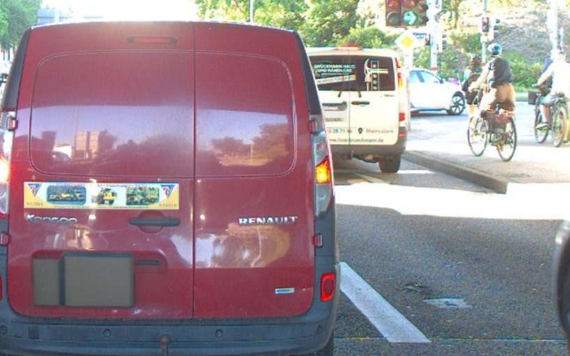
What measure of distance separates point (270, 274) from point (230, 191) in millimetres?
409

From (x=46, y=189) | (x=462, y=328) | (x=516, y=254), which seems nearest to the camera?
(x=46, y=189)

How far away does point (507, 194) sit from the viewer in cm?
1494

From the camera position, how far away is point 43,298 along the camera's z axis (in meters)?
5.05

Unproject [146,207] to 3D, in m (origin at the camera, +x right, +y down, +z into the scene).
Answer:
(-0.62, 0.13, 5.05)

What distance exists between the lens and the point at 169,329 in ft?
16.6

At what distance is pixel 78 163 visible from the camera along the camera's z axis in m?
5.01

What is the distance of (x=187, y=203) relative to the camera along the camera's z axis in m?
5.03

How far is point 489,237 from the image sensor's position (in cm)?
1103

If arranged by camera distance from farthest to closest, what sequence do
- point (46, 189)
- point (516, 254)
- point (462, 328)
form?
point (516, 254)
point (462, 328)
point (46, 189)

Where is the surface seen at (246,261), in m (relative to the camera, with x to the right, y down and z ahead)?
(-0.18, 0.36, 5.13)

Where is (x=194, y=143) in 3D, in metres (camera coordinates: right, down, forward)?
(-0.41, -0.15, 5.06)

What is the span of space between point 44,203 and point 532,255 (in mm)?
6038

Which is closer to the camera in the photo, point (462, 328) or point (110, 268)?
point (110, 268)

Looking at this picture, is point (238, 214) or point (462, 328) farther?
point (462, 328)

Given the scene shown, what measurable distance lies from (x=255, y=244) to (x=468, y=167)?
12410 millimetres

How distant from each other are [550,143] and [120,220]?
17.0 metres

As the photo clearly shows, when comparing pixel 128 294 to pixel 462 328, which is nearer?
pixel 128 294

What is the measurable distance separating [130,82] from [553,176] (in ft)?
37.1

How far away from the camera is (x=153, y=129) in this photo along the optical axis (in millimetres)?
5035

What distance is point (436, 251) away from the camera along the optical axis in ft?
33.5

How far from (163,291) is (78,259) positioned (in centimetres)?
41

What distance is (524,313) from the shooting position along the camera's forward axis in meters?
7.72
